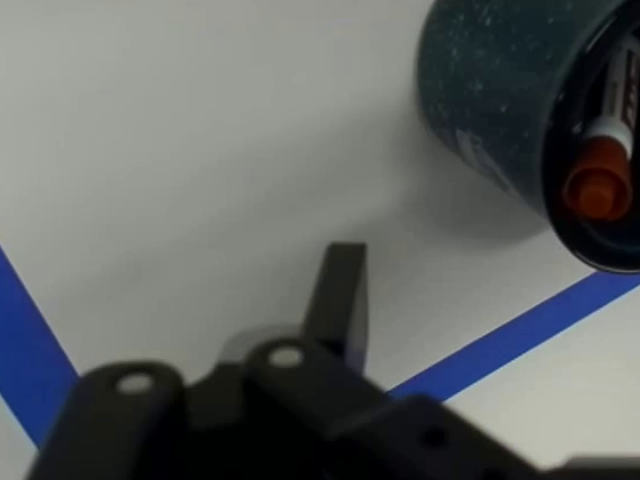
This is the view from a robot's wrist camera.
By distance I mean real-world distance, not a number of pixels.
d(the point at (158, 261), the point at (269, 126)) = 6cm
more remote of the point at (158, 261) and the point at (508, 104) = the point at (158, 261)
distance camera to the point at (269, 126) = 29cm
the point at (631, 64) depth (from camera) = 27cm
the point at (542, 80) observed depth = 23cm
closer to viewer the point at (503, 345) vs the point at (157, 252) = the point at (157, 252)
